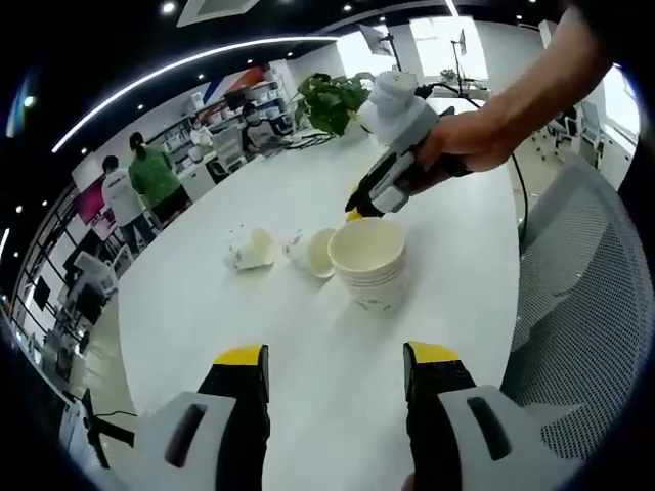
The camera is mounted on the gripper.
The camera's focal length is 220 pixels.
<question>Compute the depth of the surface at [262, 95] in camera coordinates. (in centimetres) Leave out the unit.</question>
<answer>462.3</answer>
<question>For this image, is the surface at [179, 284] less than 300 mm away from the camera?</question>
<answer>No</answer>
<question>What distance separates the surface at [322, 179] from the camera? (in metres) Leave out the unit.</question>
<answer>0.608</answer>
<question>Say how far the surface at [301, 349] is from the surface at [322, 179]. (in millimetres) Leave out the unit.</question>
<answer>481</answer>
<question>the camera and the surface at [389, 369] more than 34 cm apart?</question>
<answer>No</answer>
